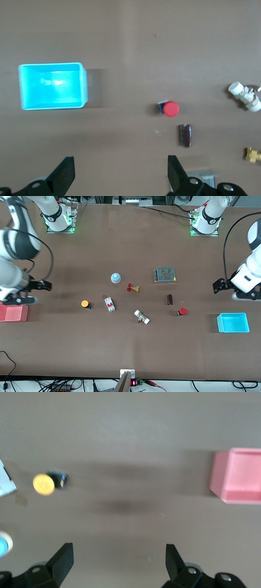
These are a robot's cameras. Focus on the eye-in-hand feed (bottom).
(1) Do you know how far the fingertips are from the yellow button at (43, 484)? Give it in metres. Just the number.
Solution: 0.221
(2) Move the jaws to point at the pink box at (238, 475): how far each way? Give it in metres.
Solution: 0.277 right / 0.071 up
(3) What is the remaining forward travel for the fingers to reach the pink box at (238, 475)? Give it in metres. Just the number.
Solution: 0.228
